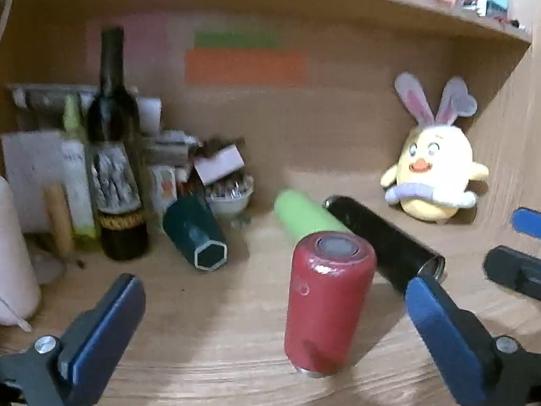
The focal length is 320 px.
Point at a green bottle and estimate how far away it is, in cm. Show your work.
Location: (308, 214)
Endpoints: (293, 238), (321, 205)
Span in pixels = sqrt((321 - 293)**2 + (238 - 205)**2) = 43 px
Real span ~ 6.1 cm
Depth = focal length * real span / span in pixels = 320 * 6.1 / 43 = 45.4 cm
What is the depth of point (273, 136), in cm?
56.8
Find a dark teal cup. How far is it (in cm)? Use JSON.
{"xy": [196, 238], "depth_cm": 37.3}
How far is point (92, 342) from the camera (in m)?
0.07
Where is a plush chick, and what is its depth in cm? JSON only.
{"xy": [433, 178], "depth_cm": 49.6}
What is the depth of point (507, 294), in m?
0.34
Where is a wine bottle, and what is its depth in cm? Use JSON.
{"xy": [118, 172], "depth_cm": 34.2}
